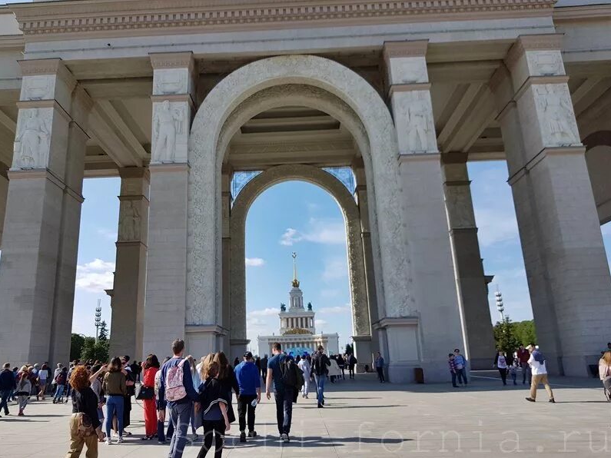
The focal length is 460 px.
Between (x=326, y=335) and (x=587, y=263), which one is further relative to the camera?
(x=326, y=335)

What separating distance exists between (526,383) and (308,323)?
2501 inches

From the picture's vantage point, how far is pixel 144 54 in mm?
19726

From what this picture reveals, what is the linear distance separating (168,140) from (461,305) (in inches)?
747

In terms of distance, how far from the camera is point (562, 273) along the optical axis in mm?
17366

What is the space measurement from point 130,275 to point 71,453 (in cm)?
2400

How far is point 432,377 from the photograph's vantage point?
1624cm

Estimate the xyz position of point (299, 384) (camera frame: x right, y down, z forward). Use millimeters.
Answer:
(-103, 2596, 7585)

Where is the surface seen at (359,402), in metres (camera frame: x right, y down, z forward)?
(1.42, 4.59, 12.03)

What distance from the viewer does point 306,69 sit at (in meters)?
20.2

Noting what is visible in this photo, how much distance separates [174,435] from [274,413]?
6.24m

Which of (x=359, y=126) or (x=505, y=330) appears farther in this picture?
(x=505, y=330)

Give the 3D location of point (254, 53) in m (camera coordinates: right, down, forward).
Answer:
(-2.23, -7.71, 19.98)

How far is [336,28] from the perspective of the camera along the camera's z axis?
2005 cm

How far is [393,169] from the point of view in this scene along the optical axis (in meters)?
19.0

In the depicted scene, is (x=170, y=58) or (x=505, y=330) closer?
(x=170, y=58)

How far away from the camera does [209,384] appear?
5507mm

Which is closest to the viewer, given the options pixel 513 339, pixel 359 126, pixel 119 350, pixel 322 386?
pixel 322 386

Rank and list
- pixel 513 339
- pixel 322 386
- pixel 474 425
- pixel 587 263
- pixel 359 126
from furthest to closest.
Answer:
pixel 513 339 > pixel 359 126 > pixel 587 263 > pixel 322 386 > pixel 474 425

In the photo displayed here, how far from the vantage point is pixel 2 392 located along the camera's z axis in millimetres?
11626

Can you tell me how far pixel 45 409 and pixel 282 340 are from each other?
5341cm

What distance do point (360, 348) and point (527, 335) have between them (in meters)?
47.7

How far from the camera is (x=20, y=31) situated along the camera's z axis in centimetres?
2129
